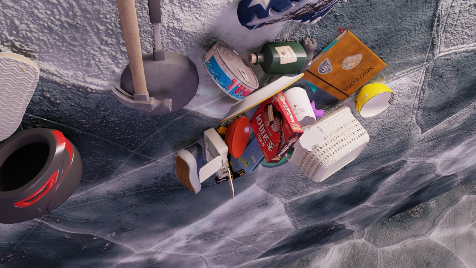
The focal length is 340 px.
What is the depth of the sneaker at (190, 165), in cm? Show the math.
Opposite edges: (193, 144), (195, 193)
Physical span across the line of sight ≈ 15.3 cm
Span in the image = √((195 − 193)² + (193 − 144)²) = 49 px
Depth = focal length × physical span ÷ span in the image = 340 × 15.3 ÷ 49 = 106.2 cm
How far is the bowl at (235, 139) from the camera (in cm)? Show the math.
Opposite edges: (239, 117), (235, 158)
Physical span across the line of sight ≈ 11.8 cm
Span in the image = √((239 − 235)² + (158 − 117)²) = 41 px
Depth = focal length × physical span ÷ span in the image = 340 × 11.8 ÷ 41 = 97.9 cm
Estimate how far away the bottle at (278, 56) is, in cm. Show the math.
Opposite edges: (249, 57), (307, 57)
Physical span across the line of sight ≈ 13.4 cm
Span in the image = 307 − 249 = 58 px
Depth = focal length × physical span ÷ span in the image = 340 × 13.4 ÷ 58 = 78.6 cm
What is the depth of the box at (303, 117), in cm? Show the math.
Opposite edges: (293, 87), (312, 149)
Physical span across the line of sight ≈ 18.1 cm
Span in the image = √((312 − 293)² + (149 − 87)²) = 65 px
Depth = focal length × physical span ÷ span in the image = 340 × 18.1 ÷ 65 = 94.7 cm
